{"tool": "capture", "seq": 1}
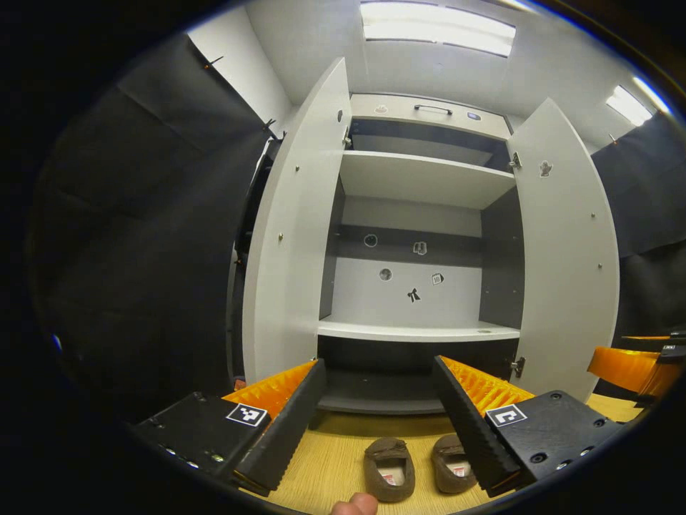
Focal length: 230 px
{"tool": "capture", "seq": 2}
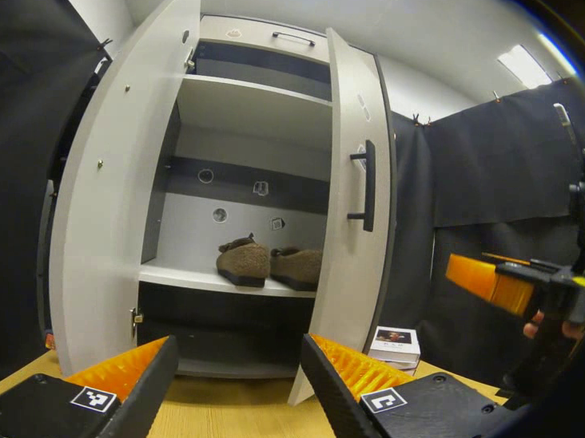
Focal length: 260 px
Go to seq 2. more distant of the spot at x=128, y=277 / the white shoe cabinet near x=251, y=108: The white shoe cabinet near x=251, y=108
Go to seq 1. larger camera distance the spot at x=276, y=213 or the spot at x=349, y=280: The spot at x=349, y=280
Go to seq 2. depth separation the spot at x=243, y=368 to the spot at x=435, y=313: 73.3 cm
